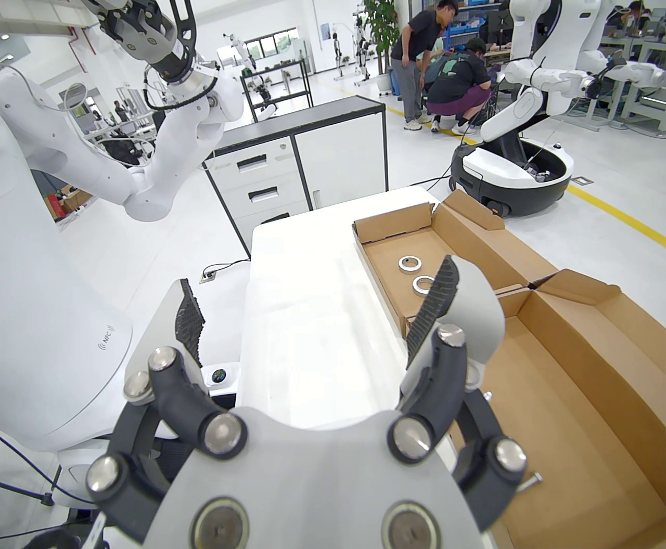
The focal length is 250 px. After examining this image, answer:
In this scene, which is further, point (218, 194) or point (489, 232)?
point (218, 194)

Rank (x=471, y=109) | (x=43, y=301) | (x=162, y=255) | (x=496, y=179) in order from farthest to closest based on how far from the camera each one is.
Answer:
1. (x=471, y=109)
2. (x=162, y=255)
3. (x=496, y=179)
4. (x=43, y=301)

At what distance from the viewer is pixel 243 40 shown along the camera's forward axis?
5129 mm

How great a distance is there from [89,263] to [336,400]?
298.7 cm

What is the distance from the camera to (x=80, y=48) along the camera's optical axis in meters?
4.640

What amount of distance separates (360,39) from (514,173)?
17.620ft

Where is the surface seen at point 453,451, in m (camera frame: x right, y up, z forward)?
(0.172, -0.242, 0.305)

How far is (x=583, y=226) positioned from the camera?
4.723ft

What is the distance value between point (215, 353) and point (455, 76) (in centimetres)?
348.0

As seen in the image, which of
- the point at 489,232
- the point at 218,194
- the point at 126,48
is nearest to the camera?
the point at 126,48

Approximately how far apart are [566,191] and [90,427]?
104.78 inches

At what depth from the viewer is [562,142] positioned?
2.303 metres

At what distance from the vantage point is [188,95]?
391 mm

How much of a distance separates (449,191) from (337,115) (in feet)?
4.895

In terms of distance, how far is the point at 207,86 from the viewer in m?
0.393

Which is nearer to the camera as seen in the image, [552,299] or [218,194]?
[552,299]

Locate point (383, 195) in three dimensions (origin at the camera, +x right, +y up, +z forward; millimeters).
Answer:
(216, 235, 857)

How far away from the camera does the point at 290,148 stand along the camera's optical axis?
976mm

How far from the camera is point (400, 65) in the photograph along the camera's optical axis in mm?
2979

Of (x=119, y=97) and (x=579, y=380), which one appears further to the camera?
(x=119, y=97)

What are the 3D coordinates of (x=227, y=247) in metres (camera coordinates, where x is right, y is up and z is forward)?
(-0.755, 0.132, 2.030)

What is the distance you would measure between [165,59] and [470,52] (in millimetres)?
3531

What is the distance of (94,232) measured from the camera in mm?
2922
